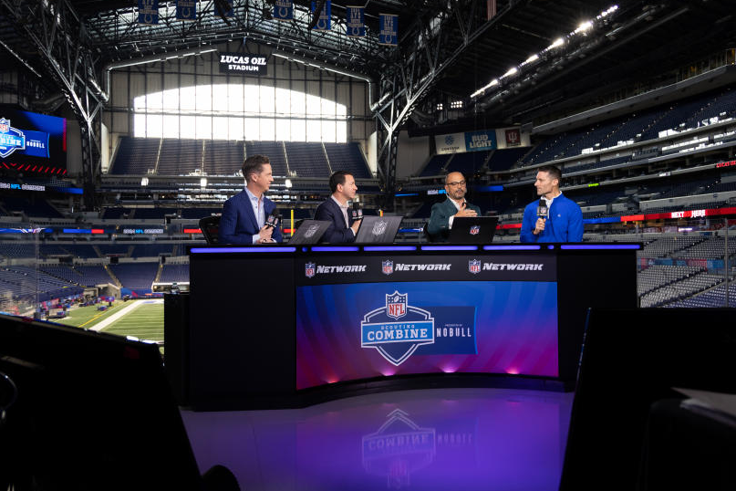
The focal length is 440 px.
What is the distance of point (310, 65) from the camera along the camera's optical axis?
29.3 meters

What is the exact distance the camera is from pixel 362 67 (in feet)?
91.4

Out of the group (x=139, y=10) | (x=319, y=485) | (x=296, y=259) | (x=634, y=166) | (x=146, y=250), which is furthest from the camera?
(x=146, y=250)

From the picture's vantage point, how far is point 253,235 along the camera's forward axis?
14.3 feet

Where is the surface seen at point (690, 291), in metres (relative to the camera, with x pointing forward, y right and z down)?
(12.86, 9.04, 1.29)

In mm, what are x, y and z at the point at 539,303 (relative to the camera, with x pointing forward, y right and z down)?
(4346, 1652, 560)

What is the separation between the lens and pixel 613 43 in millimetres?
17455

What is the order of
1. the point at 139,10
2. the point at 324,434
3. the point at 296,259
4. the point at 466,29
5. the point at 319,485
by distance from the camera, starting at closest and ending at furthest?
the point at 319,485
the point at 324,434
the point at 296,259
the point at 139,10
the point at 466,29

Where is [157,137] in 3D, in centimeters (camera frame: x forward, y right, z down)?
(2896, -1446, -741)

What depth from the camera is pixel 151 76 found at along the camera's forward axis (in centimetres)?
2798

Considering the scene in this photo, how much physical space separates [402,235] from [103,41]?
2061cm

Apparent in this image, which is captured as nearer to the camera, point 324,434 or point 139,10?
point 324,434

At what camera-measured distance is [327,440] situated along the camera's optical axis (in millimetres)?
3066

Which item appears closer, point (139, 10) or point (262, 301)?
point (262, 301)

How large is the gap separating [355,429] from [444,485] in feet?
3.07

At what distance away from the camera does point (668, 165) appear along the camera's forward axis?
2252 cm

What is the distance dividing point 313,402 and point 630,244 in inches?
130

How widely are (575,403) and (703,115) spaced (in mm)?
25297

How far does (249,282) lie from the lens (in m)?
3.64

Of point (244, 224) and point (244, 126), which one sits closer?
point (244, 224)

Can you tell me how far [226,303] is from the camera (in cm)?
359

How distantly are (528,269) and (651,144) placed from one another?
74.3 feet

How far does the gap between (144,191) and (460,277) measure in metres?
27.4
